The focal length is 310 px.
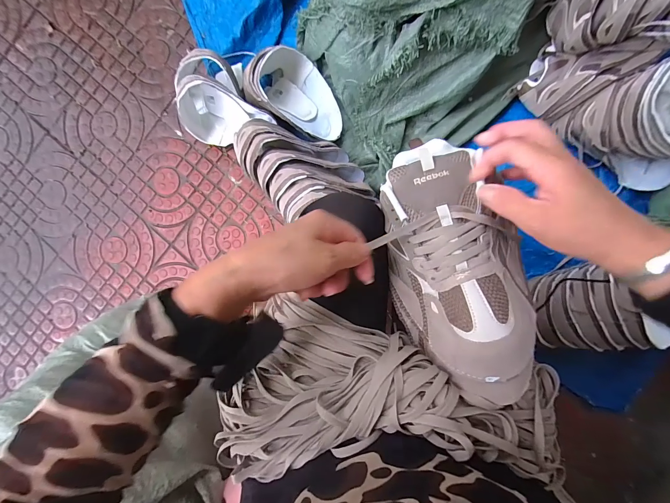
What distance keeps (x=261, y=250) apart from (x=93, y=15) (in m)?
1.05

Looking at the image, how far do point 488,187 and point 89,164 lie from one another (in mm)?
1031

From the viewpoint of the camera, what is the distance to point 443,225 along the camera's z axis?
0.980 feet

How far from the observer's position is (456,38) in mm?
622

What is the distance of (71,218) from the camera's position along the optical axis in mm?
894

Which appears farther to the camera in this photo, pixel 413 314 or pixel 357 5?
pixel 357 5

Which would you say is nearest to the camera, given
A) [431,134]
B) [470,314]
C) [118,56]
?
[470,314]

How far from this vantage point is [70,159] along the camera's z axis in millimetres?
870

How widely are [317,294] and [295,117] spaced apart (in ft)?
1.94

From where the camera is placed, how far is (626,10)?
0.53 m

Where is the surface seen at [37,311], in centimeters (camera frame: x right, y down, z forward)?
(-89.5, 18.0, 94.0)

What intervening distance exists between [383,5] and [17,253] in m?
1.17

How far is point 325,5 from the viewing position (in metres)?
0.64

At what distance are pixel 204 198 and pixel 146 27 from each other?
1.540 feet

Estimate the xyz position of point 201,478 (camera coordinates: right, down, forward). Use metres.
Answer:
(-0.217, 0.367, 0.507)

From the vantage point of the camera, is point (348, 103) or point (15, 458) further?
point (348, 103)

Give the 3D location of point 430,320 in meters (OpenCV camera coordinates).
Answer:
(0.094, 0.068, 0.308)

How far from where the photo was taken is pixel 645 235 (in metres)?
0.21

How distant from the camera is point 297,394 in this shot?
29.6 centimetres

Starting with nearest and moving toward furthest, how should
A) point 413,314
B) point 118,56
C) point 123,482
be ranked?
point 123,482
point 413,314
point 118,56

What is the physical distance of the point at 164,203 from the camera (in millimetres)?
868

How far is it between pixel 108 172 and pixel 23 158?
24.7cm

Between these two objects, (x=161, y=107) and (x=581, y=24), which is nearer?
(x=581, y=24)
